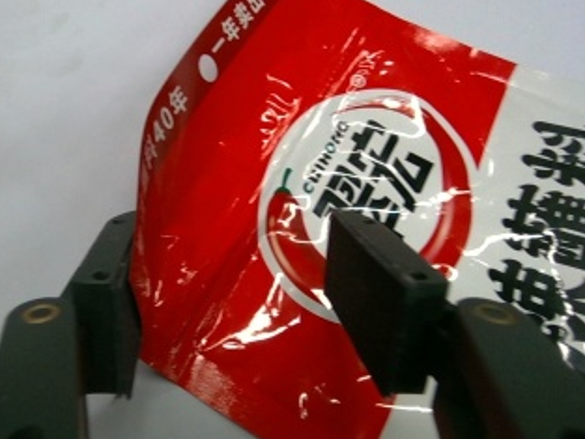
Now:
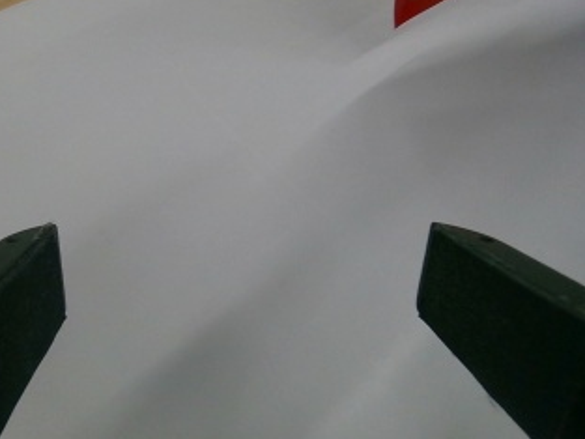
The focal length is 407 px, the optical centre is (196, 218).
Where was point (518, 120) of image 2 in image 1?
out of view
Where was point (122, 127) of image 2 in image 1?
out of view
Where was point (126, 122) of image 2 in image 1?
out of view
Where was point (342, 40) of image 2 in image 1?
out of view
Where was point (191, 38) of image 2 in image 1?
out of view
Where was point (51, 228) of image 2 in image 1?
on the gripper
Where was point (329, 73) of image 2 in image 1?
out of view
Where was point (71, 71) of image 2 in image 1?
out of view
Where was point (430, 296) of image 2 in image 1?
on the gripper
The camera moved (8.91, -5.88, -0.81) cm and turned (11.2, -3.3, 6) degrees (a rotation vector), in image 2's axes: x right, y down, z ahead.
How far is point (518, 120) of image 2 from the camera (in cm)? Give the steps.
Same point in image 1: out of view, so can't triangulate
Depth by eye ≈ 19.8 cm
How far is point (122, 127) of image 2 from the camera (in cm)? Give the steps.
Same point in image 1: out of view, so can't triangulate
Depth by eye ≈ 22.4 cm
